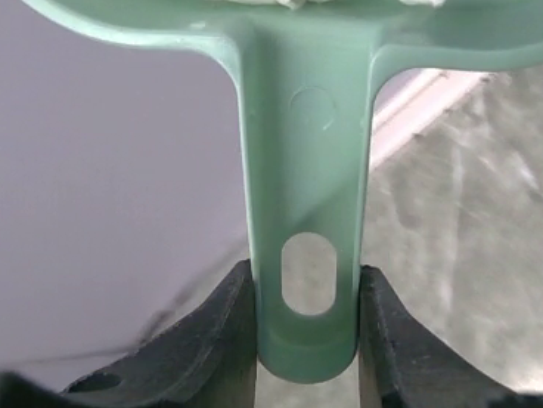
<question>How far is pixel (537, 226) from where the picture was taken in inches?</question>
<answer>Roughly 14.9 in.</answer>
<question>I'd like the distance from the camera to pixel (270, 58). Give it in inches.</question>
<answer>Roughly 4.4 in.</answer>
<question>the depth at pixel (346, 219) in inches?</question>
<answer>Roughly 4.9 in.</answer>
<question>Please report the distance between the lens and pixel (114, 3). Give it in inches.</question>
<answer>Roughly 4.6 in.</answer>
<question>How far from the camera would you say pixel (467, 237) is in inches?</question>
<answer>Roughly 16.4 in.</answer>
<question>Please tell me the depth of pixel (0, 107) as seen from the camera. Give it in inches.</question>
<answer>Roughly 13.2 in.</answer>
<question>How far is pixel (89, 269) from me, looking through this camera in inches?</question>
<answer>Roughly 20.7 in.</answer>
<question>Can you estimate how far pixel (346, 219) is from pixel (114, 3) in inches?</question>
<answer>Roughly 2.5 in.</answer>
